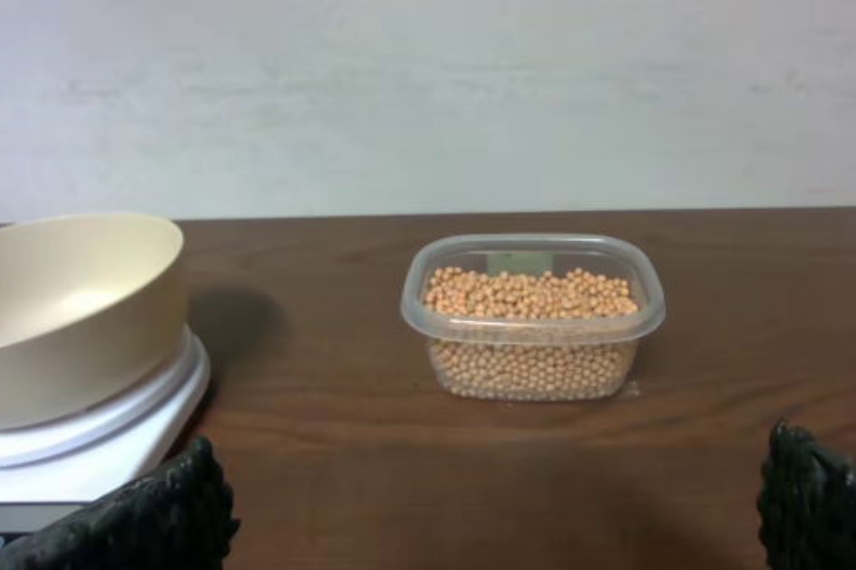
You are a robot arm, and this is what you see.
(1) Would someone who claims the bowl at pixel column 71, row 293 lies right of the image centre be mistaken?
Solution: yes
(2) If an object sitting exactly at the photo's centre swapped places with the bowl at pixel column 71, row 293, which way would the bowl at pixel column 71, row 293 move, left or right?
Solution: right
